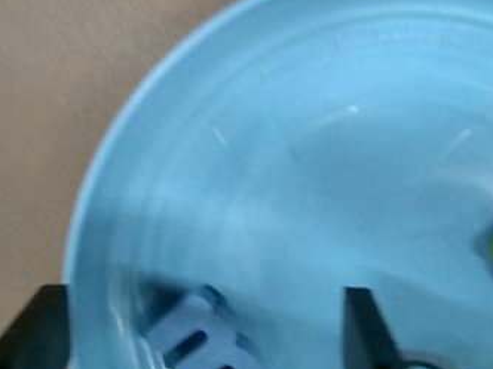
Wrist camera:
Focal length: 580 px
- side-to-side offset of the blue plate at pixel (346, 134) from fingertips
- right: 4.2 centimeters
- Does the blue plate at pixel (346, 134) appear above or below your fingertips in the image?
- above
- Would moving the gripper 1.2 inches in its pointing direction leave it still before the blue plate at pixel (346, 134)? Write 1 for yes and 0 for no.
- 0
